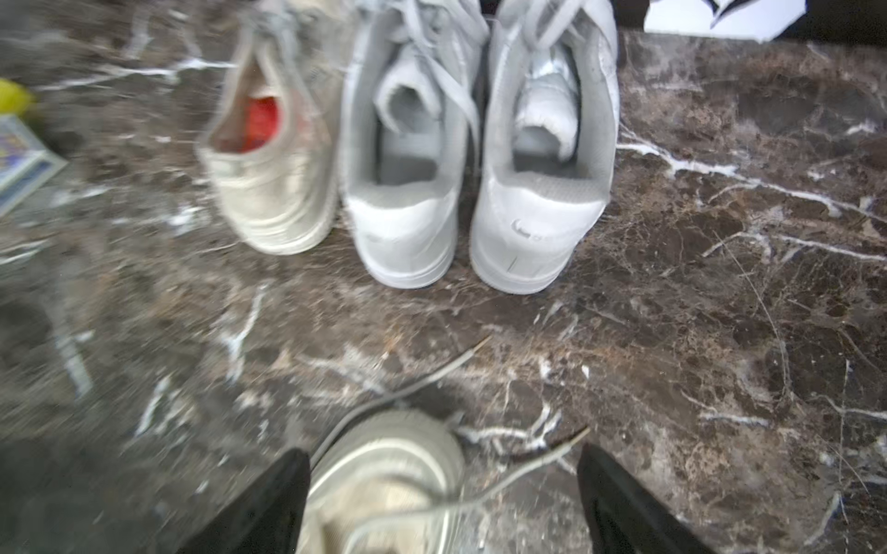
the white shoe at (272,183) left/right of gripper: Left
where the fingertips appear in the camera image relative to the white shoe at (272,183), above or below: Below
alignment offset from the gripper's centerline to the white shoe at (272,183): 0.113 meters to the left / 0.052 meters up
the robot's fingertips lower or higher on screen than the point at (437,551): Higher
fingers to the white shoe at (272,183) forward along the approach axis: 0.150 meters
